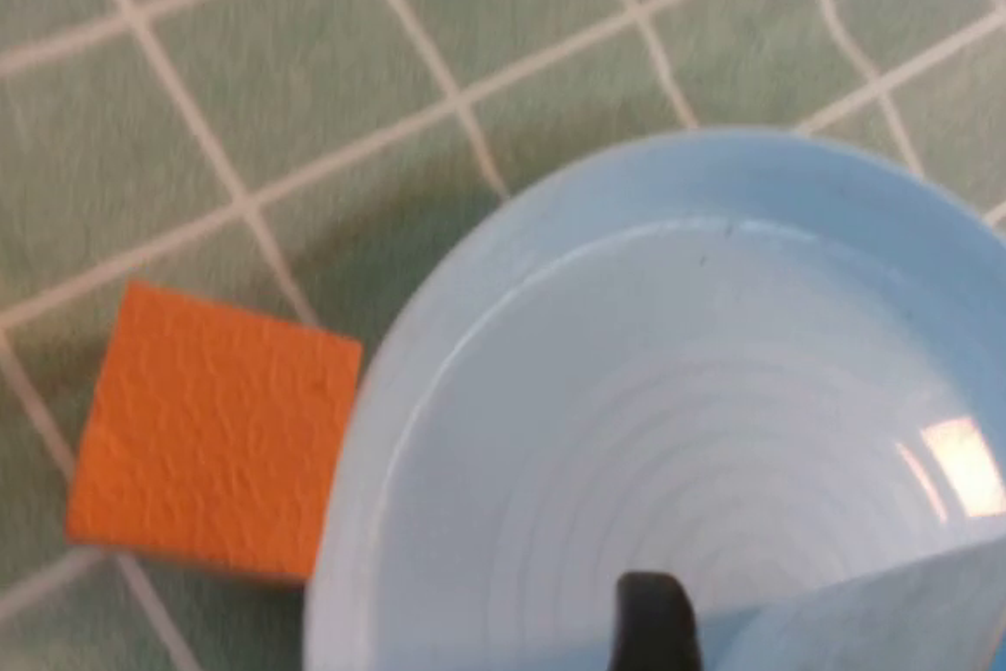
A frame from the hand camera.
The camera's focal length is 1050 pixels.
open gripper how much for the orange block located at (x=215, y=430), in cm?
3.5 centimeters.

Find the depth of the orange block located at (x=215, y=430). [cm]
15.5 centimeters.

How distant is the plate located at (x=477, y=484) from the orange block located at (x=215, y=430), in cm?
5.9 centimeters.

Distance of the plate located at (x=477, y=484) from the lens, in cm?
19.9 centimeters.

